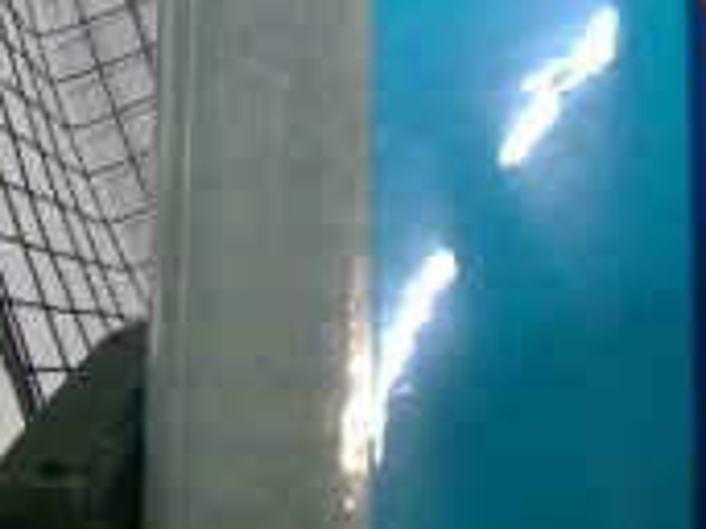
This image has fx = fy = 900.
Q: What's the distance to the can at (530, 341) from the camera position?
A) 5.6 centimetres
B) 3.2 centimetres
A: A)
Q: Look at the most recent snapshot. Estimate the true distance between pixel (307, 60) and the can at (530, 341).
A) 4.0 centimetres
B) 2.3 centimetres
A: B)
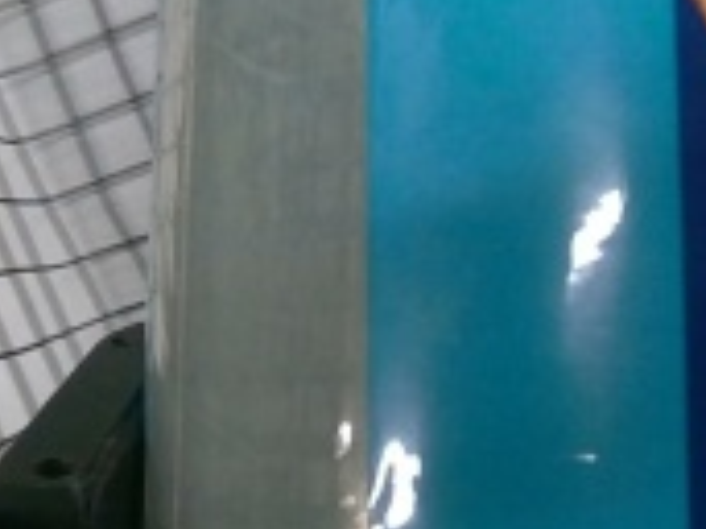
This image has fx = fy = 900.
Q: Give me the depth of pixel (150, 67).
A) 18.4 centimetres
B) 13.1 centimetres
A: A)
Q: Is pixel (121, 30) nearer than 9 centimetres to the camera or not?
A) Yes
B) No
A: B)
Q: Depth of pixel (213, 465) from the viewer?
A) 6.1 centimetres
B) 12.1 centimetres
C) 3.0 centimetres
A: A)
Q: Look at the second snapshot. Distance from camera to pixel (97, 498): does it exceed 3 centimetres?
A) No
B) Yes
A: B)
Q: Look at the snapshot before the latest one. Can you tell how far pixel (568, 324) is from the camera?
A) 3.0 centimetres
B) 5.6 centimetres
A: B)
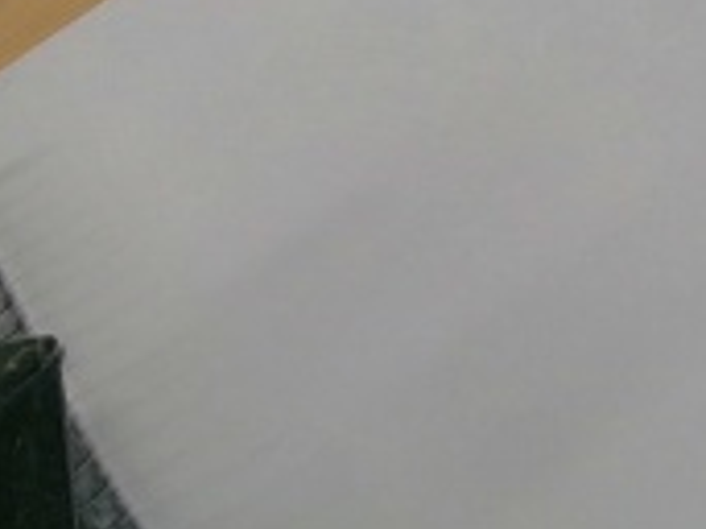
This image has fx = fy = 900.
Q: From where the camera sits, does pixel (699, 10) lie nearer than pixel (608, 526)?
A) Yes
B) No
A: B)
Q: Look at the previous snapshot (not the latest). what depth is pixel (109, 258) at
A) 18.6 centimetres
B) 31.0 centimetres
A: A)
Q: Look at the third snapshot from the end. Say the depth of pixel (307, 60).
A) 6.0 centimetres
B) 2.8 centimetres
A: A)
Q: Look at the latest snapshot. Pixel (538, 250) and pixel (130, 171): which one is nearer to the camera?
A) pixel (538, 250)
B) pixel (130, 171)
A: A)
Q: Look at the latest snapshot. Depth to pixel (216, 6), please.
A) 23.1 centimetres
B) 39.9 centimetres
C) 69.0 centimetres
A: B)
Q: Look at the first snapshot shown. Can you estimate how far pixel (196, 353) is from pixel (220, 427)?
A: 0.6 centimetres
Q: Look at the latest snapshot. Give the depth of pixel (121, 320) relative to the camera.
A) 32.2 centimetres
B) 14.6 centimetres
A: A)
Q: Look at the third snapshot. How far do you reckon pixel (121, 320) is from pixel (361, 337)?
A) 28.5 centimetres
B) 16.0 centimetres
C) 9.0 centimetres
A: C)
